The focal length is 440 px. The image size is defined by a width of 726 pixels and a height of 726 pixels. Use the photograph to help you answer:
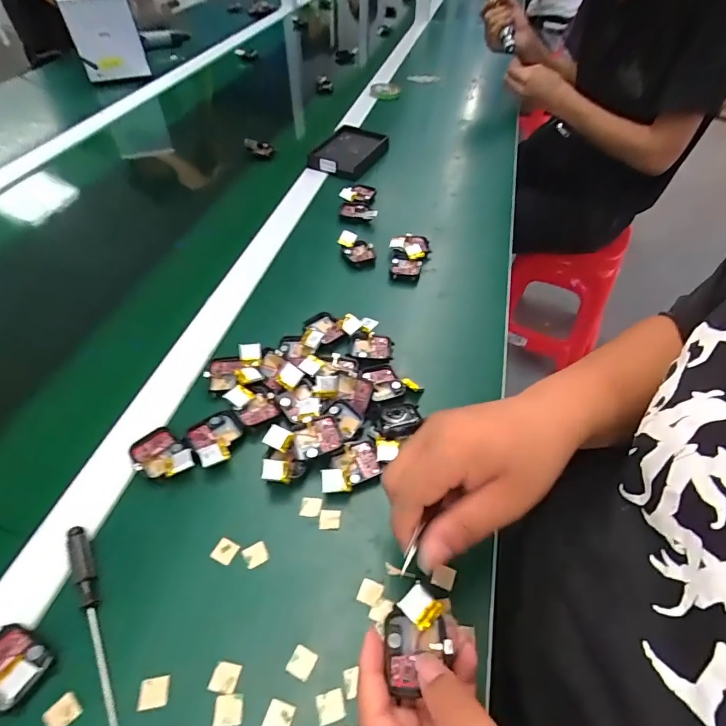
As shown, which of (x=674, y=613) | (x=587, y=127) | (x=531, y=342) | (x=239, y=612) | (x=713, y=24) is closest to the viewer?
(x=674, y=613)

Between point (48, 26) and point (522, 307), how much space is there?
5.025ft

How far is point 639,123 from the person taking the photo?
0.847 meters

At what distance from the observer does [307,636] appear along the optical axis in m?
0.294

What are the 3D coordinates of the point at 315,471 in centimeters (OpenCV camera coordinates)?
(-3.9, 9.0, 36.7)

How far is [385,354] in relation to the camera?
1.486 ft

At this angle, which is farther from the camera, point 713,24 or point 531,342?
point 531,342

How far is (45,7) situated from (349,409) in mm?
1298

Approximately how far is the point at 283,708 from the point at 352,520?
12.4 centimetres

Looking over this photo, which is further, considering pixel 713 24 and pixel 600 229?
pixel 600 229

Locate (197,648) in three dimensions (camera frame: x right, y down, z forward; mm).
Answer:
(-108, 187, 291)

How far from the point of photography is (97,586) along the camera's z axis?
0.310 metres

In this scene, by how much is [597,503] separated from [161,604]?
1.018ft

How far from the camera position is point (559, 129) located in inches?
39.64

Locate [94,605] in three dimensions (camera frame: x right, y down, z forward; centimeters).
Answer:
(-18.1, 16.4, 30.3)

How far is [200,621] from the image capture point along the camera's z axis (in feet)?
0.986

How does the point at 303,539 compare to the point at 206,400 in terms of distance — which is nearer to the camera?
the point at 303,539

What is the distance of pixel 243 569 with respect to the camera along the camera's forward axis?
1.057ft

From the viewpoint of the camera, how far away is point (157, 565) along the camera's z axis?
0.320 metres

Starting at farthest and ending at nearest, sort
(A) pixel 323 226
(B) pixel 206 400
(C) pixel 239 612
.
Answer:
(A) pixel 323 226, (B) pixel 206 400, (C) pixel 239 612

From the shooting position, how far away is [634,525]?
27.2 cm

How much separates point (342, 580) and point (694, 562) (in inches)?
8.61

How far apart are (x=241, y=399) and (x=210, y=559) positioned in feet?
0.443
